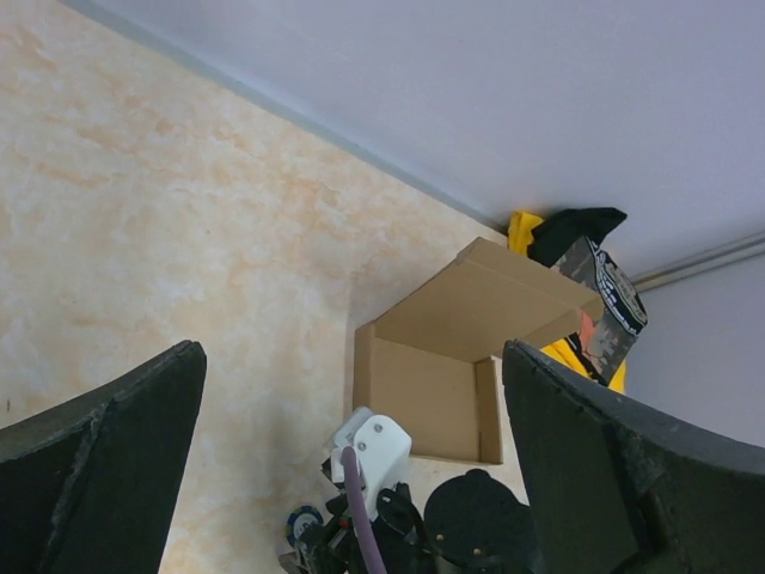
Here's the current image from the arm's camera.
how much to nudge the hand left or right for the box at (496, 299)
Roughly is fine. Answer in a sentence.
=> The left/right displacement of the box at (496, 299) relative to the tool tip is 6 inches to the right.
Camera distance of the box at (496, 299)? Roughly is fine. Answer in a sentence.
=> Judging by eye, the box at (496, 299) is 21 inches from the camera.
